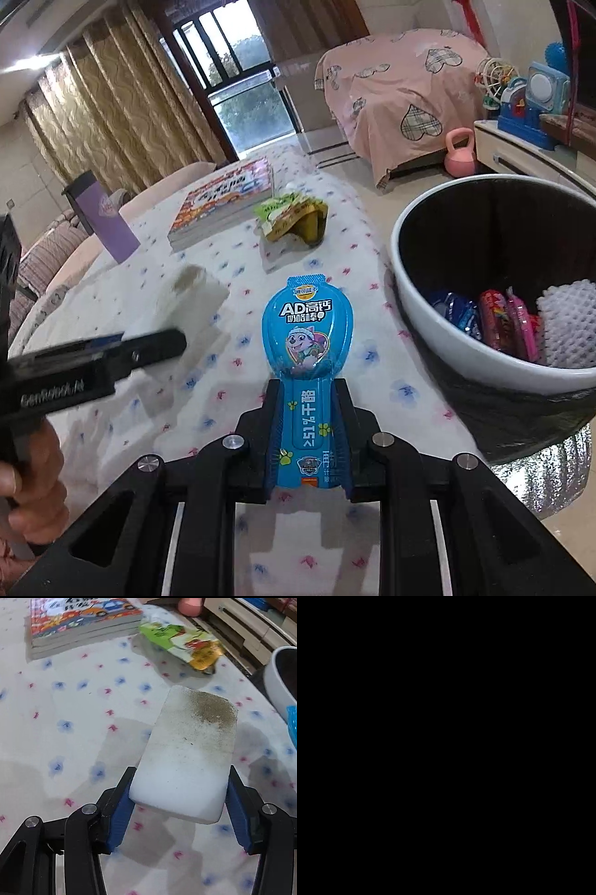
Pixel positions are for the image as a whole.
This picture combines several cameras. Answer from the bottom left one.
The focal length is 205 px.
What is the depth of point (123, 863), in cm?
11.3
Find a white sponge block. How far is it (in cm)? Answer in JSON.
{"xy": [192, 746], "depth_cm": 11.0}
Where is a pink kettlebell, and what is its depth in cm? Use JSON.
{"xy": [193, 601], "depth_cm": 128.2}
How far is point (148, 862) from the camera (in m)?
0.12
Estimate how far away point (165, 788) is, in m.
0.10
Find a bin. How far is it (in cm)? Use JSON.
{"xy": [281, 690], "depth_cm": 21.8}
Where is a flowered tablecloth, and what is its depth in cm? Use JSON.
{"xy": [23, 733], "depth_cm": 15.3}
